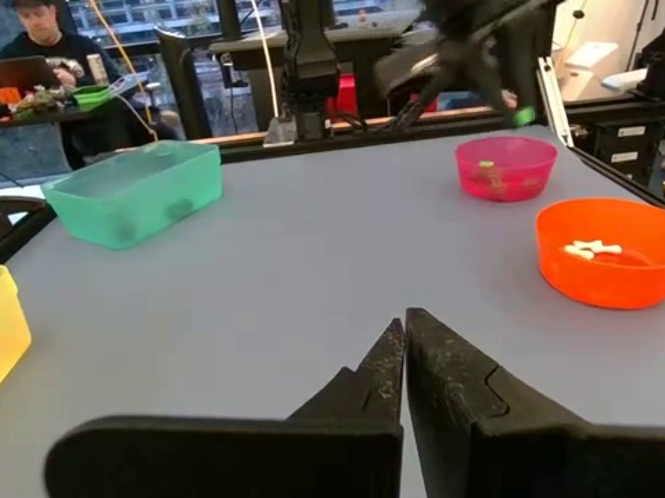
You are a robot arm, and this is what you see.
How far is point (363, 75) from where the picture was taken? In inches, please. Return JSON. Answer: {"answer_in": 40.8}
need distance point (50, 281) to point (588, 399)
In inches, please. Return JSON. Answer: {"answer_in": 19.5}
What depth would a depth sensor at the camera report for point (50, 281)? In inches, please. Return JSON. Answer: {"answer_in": 18.5}
